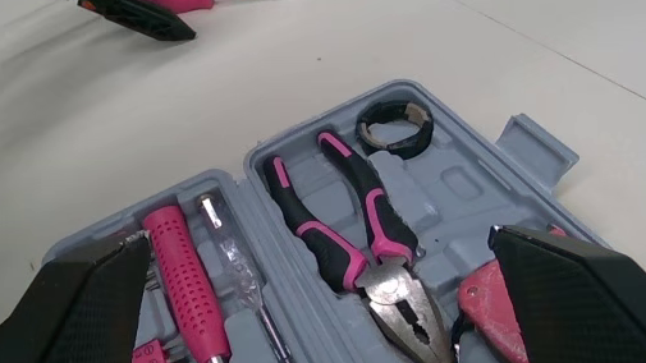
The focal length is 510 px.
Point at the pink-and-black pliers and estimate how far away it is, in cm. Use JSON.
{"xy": [402, 307], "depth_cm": 22.2}
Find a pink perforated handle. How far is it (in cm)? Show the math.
Pixel: (191, 297)
Edges: (167, 293), (207, 279)
Apparent size = sqrt((207 - 167)**2 + (293 - 279)**2) = 42 px
Physical size ~ 2.1 cm
Distance from the camera = focal length * physical size / apparent size = 510 * 2.1 / 42 = 25.5 cm
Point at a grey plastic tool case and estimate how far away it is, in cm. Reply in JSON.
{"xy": [464, 185], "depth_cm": 26.1}
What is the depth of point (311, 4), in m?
0.43
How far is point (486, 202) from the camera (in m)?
0.25
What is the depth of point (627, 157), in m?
0.26
